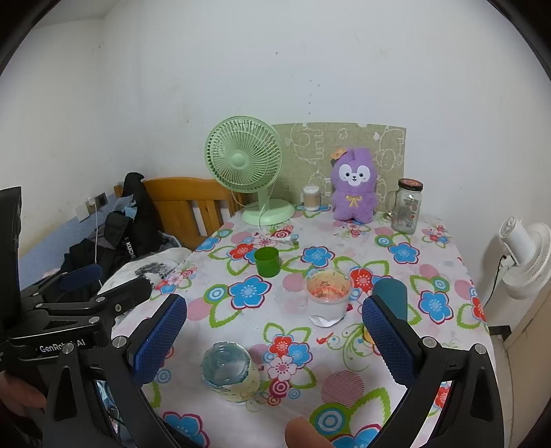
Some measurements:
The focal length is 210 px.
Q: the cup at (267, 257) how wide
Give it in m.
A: 0.049m
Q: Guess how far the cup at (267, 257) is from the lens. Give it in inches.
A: 17.7in
